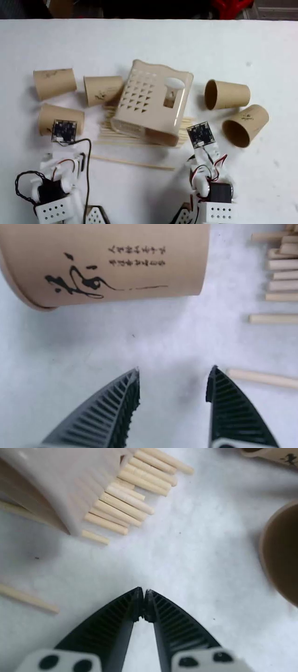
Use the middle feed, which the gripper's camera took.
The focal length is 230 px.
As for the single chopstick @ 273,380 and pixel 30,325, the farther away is pixel 30,325.
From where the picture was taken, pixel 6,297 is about 18.9 cm away.
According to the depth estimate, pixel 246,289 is 15.0 cm from the camera.
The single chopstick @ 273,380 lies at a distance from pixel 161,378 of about 6.8 cm.
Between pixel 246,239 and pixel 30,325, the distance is 16.7 cm.
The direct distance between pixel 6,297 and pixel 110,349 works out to 10.0 cm.
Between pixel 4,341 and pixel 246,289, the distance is 18.2 cm.
